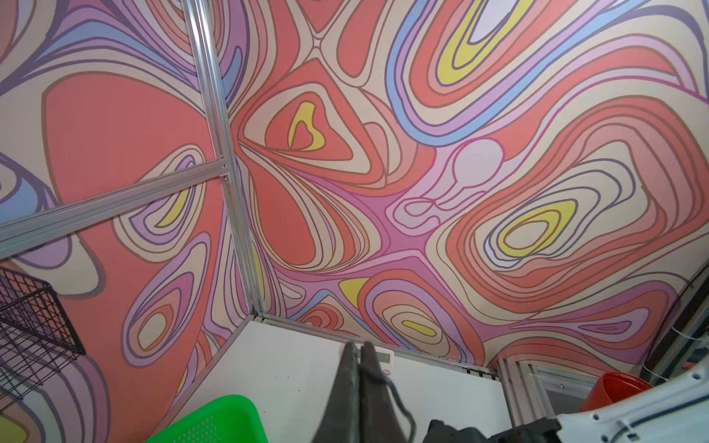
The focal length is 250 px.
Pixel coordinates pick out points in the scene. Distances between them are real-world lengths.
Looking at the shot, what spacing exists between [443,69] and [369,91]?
0.137m

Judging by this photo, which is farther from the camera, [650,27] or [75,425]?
[75,425]

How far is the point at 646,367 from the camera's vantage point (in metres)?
0.555

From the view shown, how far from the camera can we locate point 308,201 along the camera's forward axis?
2.031 feet

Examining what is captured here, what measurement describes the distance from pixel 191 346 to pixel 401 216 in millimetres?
594

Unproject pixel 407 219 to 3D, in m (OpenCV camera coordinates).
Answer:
(0.115, 0.004, 0.566)

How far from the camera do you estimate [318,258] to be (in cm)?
68.3

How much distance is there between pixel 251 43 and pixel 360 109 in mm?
263

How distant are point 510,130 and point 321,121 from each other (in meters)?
0.367

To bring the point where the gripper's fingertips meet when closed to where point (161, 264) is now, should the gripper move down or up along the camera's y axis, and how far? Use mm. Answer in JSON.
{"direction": "down", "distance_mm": 42}

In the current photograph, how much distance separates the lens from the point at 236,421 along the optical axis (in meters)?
0.473

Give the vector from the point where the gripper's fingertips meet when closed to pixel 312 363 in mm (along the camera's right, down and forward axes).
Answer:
(-113, 303, 549)

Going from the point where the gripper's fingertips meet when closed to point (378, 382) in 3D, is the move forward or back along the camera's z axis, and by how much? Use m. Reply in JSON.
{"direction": "back", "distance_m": 0.022}

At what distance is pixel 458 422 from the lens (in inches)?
20.85

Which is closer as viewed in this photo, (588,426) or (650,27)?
(588,426)

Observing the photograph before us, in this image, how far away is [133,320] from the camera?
480 mm

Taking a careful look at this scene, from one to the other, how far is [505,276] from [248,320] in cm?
73.7

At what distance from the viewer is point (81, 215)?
365mm

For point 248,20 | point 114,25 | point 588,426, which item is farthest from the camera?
point 248,20

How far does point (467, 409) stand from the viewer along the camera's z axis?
21.74 inches

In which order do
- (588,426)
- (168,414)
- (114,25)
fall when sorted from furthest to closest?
(168,414) → (114,25) → (588,426)

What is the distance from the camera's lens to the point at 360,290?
2.260ft

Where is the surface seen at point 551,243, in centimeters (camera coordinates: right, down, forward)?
(39.9, 4.9, 50.6)

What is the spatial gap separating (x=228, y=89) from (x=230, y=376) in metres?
0.645

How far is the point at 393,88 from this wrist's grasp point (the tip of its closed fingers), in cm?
47.4

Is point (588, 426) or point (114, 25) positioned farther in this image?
point (114, 25)

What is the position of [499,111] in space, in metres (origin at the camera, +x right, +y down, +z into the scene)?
(0.254, -0.176, 0.440)
